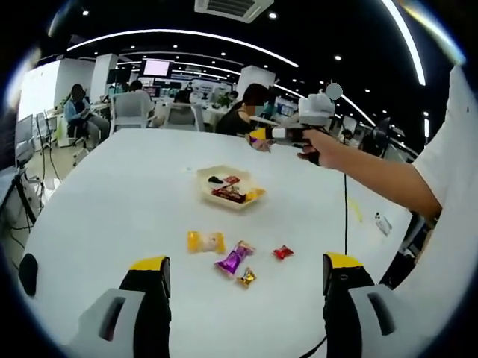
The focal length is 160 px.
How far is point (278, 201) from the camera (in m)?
0.506
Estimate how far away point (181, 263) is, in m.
0.239
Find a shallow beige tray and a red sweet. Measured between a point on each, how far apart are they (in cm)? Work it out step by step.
Shallow beige tray: at (248, 184), depth ≈ 53.2 cm
Red sweet: at (284, 251), depth ≈ 31.5 cm
Gap across the image ≈ 16.3 cm
Depth gap = 53.2 − 31.5 = 21.7 cm
Total distance = √(gap across the image² + depth gap²) = √(16.3² + 21.7²) = 27.1 cm
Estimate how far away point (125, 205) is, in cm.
30.7
